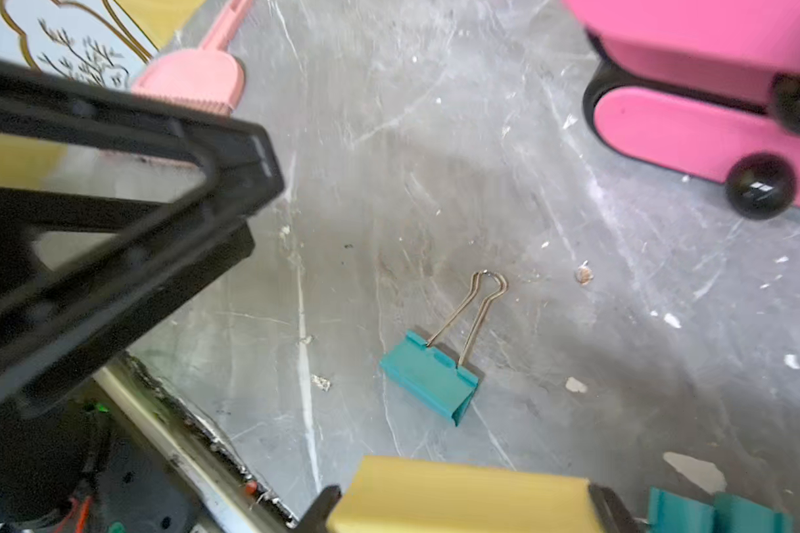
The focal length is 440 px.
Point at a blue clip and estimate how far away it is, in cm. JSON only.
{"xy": [417, 363], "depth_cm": 24.2}
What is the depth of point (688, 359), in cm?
22.3
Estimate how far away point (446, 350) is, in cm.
25.2
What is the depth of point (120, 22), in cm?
46.5
